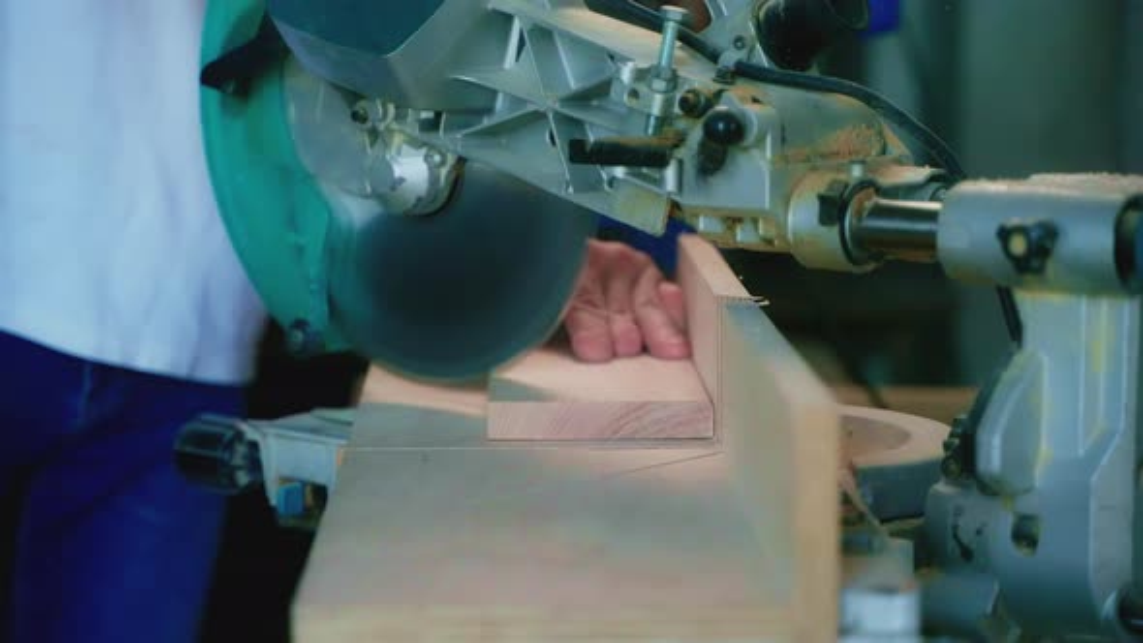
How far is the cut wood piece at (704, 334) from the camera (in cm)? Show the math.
Endpoints: (684, 234), (717, 421)
Real size ≈ 10.9 cm
Size in the image = √((717 − 684)² + (421 − 234)²) = 190 px
Focal length ≈ 2550 px
Depth = focal length × real size / size in the image = 2550 × 10.9 / 190 = 146.3 cm
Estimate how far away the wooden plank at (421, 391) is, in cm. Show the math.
Endpoints: (362, 384), (487, 397)
Real size ≈ 7.2 cm
Size in the image = √((487 − 362)² + (397 − 384)²) = 126 px
Depth = focal length × real size / size in the image = 2550 × 7.2 / 126 = 145.7 cm
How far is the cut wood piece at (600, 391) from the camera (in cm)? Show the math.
Endpoints: (488, 396), (708, 396)
Real size ≈ 11.8 cm
Size in the image = 708 − 488 = 220 px
Depth = focal length × real size / size in the image = 2550 × 11.8 / 220 = 136.8 cm
